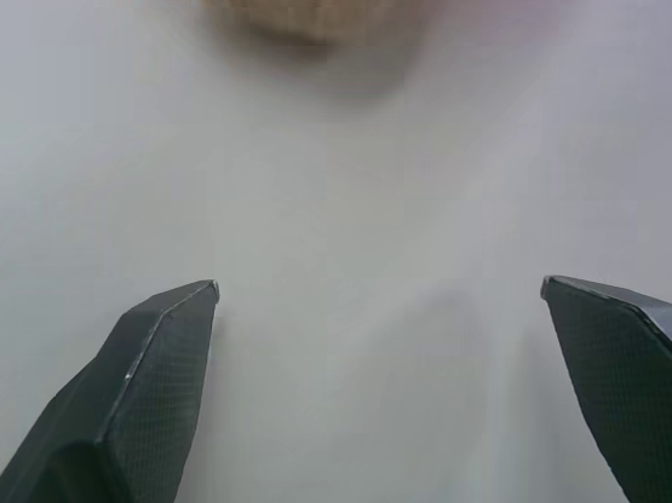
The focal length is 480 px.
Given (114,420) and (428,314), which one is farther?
(428,314)

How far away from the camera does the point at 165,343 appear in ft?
0.236

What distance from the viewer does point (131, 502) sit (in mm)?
59

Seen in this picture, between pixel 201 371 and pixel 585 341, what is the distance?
71mm

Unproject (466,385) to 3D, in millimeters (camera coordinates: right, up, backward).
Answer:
(31, -31, -112)

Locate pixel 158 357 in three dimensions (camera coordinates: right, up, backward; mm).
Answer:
(-26, -16, -69)

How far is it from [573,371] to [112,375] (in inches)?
3.22

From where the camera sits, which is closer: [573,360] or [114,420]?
[114,420]

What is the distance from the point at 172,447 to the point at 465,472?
2.51 inches

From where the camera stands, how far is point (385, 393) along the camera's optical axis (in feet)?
0.361

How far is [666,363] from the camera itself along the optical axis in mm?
65

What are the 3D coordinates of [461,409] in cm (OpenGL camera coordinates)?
(2.9, -3.6, -10.9)

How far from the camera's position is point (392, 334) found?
4.61 inches

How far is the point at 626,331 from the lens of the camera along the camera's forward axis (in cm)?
7.4

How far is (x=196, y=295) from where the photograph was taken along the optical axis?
0.091 meters

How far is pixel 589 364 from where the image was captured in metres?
0.086

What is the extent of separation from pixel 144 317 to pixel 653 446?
3.03 inches

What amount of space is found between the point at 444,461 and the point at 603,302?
0.049m

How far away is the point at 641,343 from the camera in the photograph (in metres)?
0.070
